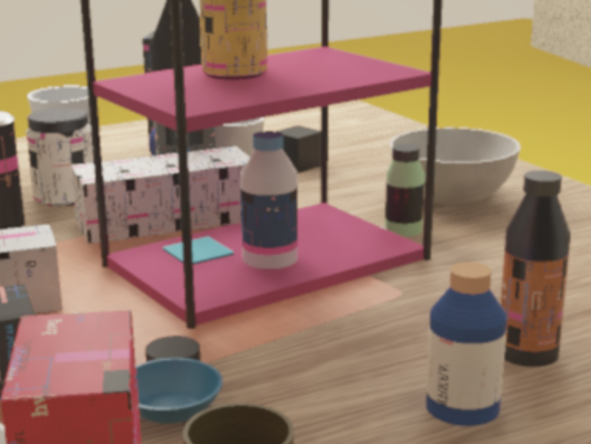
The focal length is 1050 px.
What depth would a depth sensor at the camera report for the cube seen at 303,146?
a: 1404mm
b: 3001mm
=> a: 1404mm
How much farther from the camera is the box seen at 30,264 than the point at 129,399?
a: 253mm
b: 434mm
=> b: 434mm
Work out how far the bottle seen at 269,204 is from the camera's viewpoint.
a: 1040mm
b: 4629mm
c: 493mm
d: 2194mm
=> a: 1040mm
